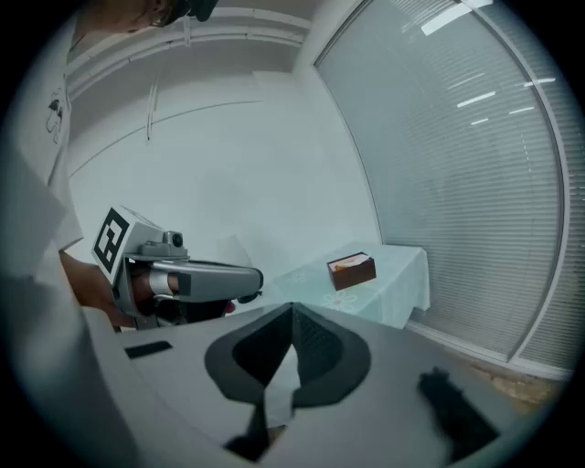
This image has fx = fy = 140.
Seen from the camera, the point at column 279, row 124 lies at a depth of 92 centimeters.
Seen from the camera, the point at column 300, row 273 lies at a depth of 87 centimeters.
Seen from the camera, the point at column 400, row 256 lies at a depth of 64 centimeters.
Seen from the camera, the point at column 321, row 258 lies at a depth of 102 centimeters.
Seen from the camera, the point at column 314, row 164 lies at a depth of 104 centimeters.
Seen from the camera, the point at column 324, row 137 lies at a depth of 104 centimeters.
